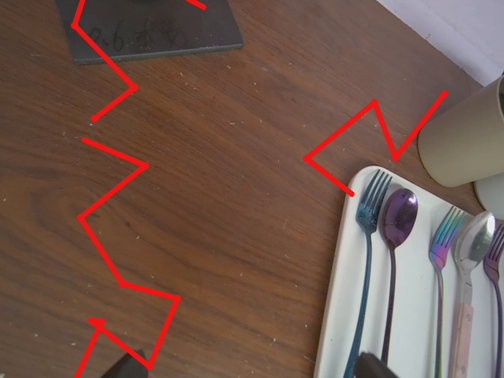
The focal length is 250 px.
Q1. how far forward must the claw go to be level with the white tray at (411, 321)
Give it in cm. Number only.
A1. 11.5

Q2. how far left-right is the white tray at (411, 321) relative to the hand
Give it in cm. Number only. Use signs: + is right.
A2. 16.8

